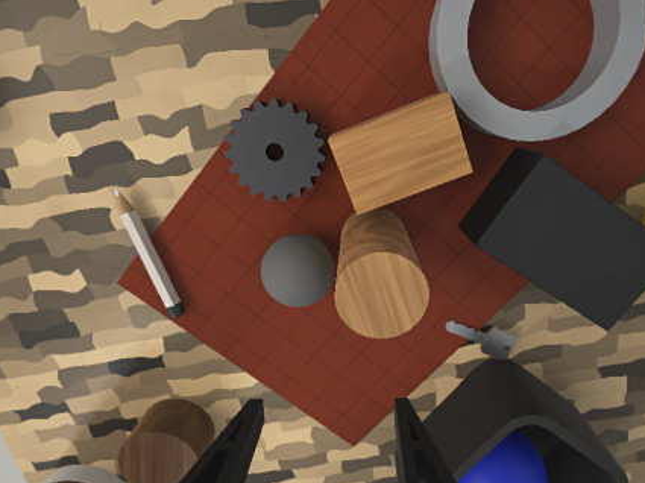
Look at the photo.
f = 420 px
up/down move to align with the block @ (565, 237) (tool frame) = up by 24 millimetres
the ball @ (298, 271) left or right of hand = left
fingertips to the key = 190 millimetres
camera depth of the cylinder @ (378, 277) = 180 millimetres
